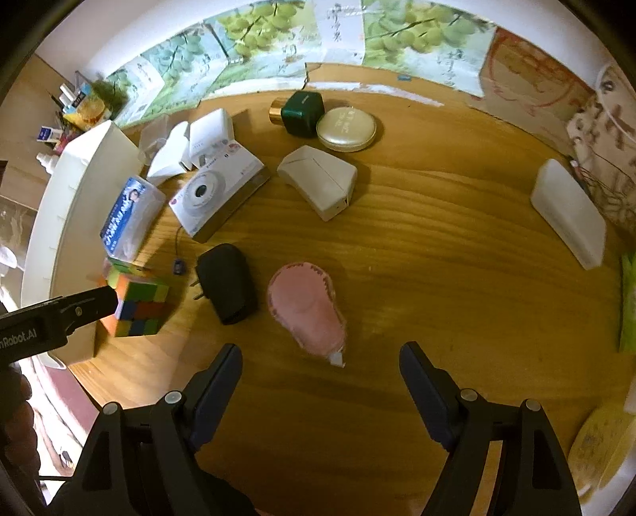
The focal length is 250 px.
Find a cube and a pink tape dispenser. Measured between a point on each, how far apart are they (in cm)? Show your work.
Cube: at (137, 303), depth ≈ 16.5 cm
Pink tape dispenser: at (305, 307), depth ≈ 16.5 cm
Difference in the image plane ≈ 14.5 cm
Depth difference = 16.5 - 16.5 = 0.0 cm
Total distance = √(difference in the image plane² + depth difference²) = √(14.5² + 0.0²) = 14.5 cm
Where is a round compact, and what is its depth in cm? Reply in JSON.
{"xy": [345, 129], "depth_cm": 18.1}
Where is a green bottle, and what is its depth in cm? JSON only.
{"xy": [302, 112], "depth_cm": 16.8}
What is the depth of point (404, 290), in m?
0.173
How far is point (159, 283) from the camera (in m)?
0.189
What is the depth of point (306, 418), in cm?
17.0
